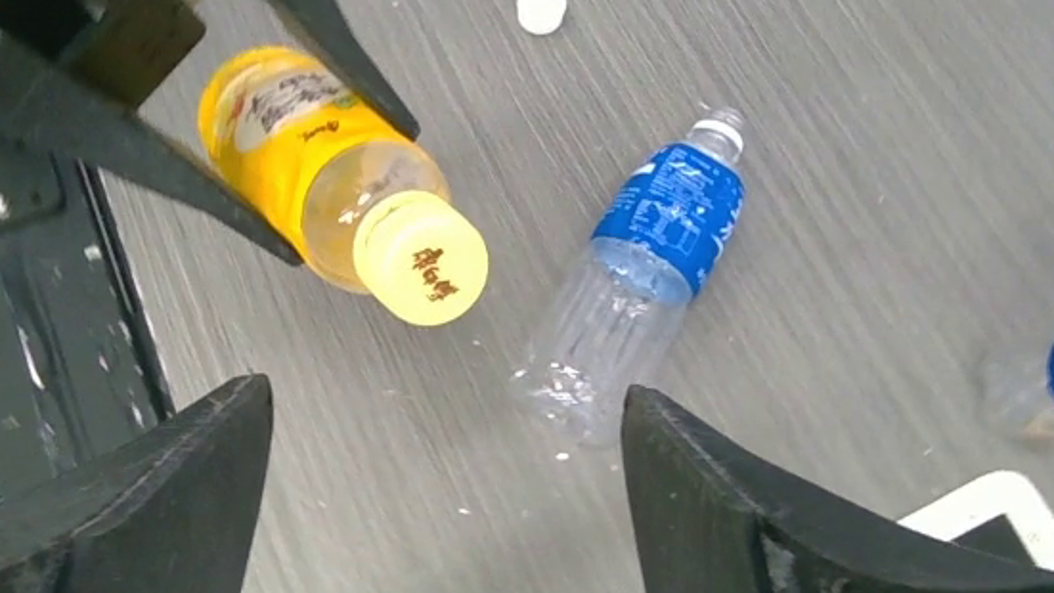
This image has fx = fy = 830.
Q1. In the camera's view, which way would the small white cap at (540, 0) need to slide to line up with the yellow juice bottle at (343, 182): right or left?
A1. left

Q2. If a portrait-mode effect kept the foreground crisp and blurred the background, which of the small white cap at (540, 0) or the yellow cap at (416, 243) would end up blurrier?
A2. the small white cap

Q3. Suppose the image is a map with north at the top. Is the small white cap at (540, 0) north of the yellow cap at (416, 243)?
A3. yes

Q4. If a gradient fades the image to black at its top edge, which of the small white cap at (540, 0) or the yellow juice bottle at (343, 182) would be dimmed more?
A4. the small white cap

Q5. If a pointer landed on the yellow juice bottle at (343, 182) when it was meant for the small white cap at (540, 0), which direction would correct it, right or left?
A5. right

